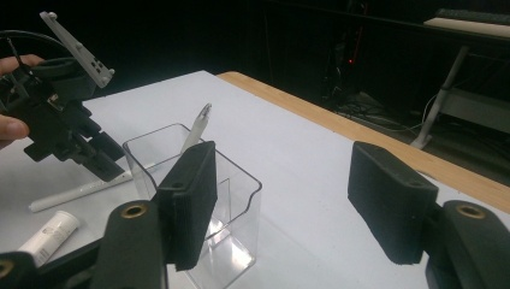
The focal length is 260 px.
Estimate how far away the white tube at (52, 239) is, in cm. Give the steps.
True size ≈ 2.4 cm
Edge pixels: (41, 228), (59, 246)
Size in pixels = √((59 − 41)² + (246 − 228)²) = 25 px
Distance = focal length × true size ÷ size in pixels = 260 × 2.4 ÷ 25 = 25.0 cm
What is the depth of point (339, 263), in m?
0.260
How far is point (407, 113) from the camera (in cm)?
170.5
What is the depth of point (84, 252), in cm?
6.1
